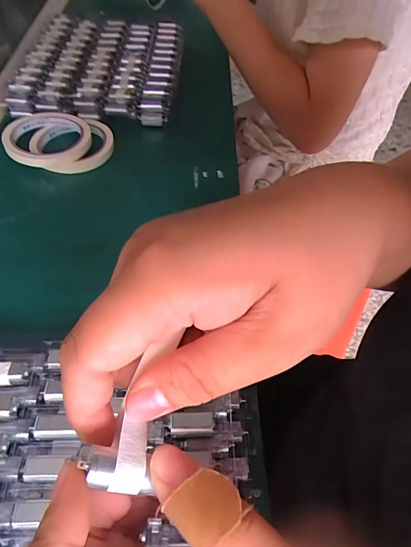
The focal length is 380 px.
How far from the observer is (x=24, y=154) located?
16.34 inches

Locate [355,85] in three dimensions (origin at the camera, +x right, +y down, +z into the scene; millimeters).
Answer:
(173, -216, 458)

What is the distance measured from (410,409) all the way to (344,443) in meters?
0.031

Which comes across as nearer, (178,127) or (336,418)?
(336,418)

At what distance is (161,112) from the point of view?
489 millimetres

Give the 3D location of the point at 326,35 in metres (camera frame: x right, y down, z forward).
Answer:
(0.126, -0.248, 0.417)

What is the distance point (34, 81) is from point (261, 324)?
1.705 feet

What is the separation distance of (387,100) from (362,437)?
1.801ft

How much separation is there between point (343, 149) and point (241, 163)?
159mm

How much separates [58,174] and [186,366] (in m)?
0.375

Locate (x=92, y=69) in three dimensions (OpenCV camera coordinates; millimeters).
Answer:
(-152, -273, 519)

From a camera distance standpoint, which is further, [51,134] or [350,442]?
[51,134]

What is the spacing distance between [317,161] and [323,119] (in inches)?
5.30

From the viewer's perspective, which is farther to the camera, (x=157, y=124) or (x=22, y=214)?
(x=157, y=124)

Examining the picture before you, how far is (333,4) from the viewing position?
1.324ft

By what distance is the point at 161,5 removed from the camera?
70.8cm

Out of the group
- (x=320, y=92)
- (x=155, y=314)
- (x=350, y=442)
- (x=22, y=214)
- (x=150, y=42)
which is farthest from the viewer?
(x=150, y=42)

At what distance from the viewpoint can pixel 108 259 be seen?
356 millimetres

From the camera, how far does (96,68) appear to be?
0.520 meters

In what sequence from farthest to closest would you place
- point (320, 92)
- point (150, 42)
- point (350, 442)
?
point (150, 42), point (320, 92), point (350, 442)

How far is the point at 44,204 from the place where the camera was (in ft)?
1.321

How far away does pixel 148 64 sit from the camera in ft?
1.760

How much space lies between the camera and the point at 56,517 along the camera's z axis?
9.4 cm
